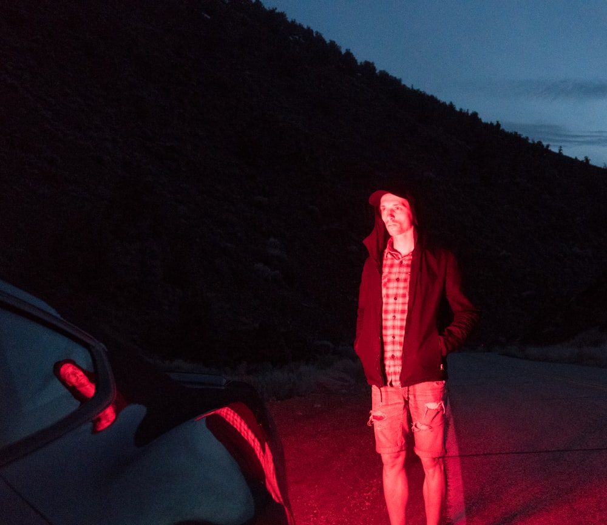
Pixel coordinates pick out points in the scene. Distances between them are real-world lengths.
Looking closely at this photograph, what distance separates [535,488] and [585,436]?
7.54 ft

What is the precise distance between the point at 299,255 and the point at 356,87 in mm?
29284

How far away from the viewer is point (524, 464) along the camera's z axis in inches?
255

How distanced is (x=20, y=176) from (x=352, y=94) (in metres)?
38.0

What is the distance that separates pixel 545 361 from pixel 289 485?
2029 centimetres

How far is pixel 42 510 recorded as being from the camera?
158 cm

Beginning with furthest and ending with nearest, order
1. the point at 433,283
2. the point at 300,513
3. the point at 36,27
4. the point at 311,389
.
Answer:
1. the point at 36,27
2. the point at 311,389
3. the point at 300,513
4. the point at 433,283

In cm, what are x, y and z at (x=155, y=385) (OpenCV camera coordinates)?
(-45, 37, 232)

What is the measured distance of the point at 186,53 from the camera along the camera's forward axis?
4900 centimetres

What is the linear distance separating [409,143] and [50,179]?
3574 centimetres

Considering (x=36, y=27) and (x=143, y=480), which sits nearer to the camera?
(x=143, y=480)

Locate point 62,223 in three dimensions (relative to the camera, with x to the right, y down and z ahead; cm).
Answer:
(-807, -132, 2547)

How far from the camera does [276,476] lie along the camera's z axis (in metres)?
2.51

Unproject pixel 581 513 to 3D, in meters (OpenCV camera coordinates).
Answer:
(1.83, 1.66, 5.01)

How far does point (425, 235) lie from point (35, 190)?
25556 mm

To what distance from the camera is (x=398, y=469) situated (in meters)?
4.01

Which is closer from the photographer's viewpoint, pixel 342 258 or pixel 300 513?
pixel 300 513

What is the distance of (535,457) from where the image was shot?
6715 mm

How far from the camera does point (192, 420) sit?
221cm

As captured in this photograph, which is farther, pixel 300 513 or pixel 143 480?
pixel 300 513

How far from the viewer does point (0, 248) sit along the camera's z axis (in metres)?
22.8

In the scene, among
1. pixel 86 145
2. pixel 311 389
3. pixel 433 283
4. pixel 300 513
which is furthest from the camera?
pixel 86 145

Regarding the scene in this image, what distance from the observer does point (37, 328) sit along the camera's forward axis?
198 cm
